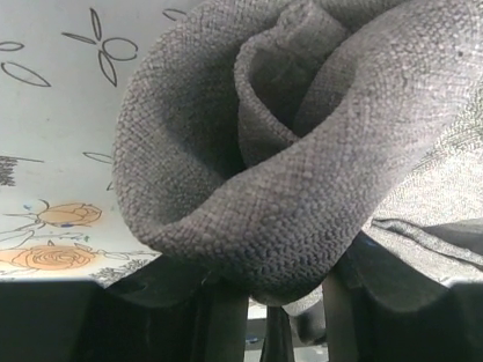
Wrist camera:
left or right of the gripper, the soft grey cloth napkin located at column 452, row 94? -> Right
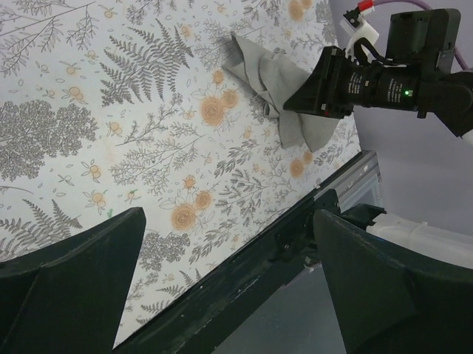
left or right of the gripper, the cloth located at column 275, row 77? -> Right
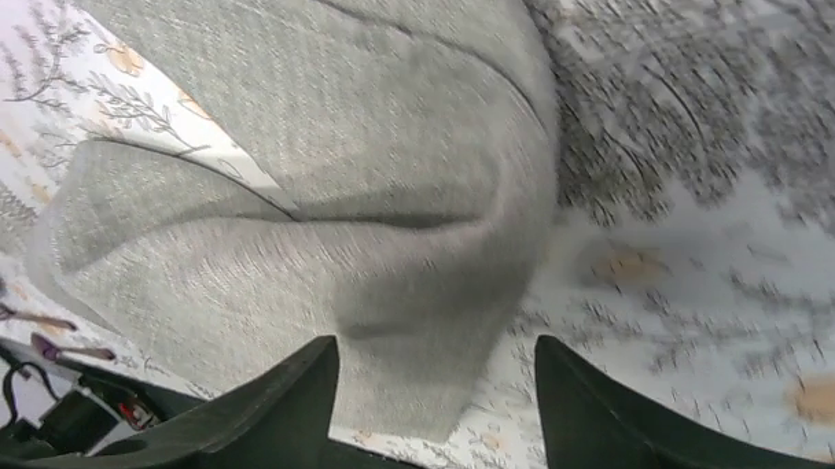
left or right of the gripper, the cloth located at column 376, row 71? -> Left
